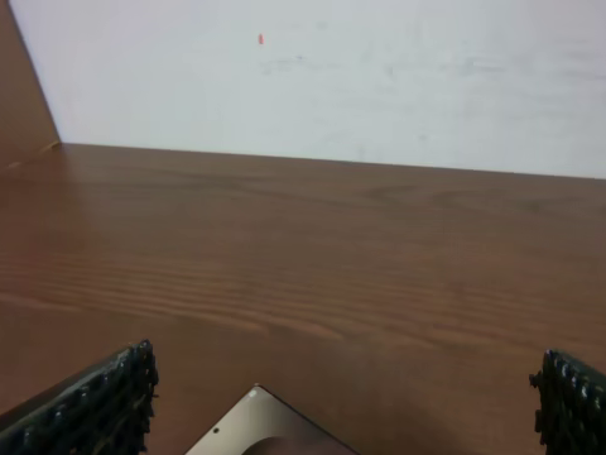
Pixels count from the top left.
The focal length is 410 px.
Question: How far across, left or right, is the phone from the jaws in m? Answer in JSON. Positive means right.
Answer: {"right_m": -0.055}

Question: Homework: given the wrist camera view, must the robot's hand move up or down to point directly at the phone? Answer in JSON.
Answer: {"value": "down"}

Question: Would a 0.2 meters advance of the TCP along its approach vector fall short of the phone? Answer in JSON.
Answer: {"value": false}

